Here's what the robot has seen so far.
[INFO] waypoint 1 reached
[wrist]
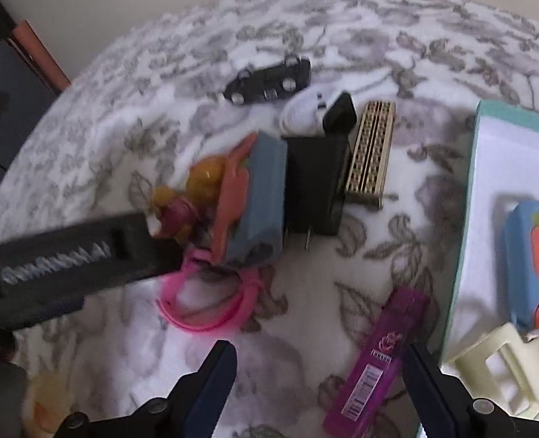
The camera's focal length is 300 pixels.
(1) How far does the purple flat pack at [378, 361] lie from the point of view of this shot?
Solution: roughly 12 centimeters
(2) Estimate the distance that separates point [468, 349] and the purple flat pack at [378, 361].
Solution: roughly 4 centimeters
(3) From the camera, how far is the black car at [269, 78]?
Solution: roughly 22 centimeters
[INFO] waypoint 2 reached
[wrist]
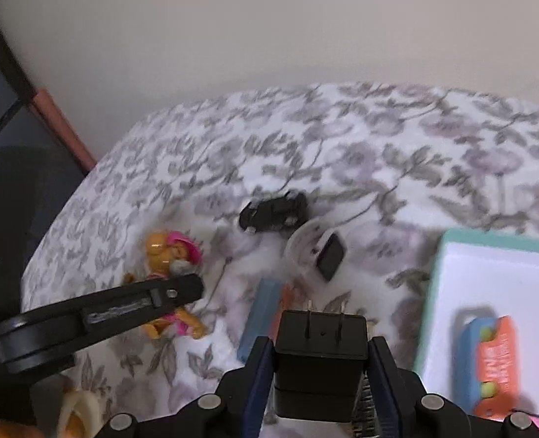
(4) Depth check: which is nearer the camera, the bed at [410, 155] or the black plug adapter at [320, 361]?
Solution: the black plug adapter
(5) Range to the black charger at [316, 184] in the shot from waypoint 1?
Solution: roughly 15 centimeters
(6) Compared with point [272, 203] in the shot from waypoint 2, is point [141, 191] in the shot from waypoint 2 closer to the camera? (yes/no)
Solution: no
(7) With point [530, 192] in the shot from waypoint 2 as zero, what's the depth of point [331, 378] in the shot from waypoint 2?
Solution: roughly -11 centimeters
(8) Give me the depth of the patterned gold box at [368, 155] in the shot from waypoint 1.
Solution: roughly 17 centimeters
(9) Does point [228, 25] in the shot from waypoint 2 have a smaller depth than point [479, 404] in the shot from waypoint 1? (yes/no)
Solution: no
